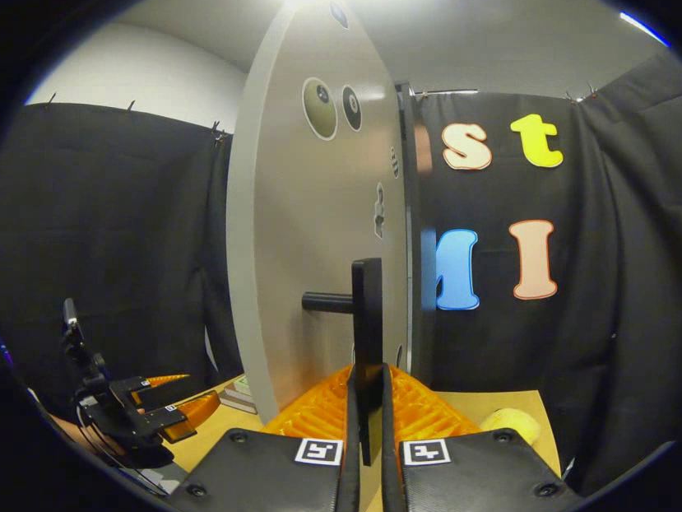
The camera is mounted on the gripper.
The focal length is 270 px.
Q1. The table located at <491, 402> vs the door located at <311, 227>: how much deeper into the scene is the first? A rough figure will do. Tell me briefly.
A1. Around 50 centimeters, I think.

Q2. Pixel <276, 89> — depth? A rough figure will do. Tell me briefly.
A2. Depth: 10 centimeters.

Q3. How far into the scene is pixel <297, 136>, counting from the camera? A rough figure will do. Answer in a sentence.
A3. That's 12 centimeters.

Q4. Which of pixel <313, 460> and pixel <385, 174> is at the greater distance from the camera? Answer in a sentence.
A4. That's pixel <385, 174>.

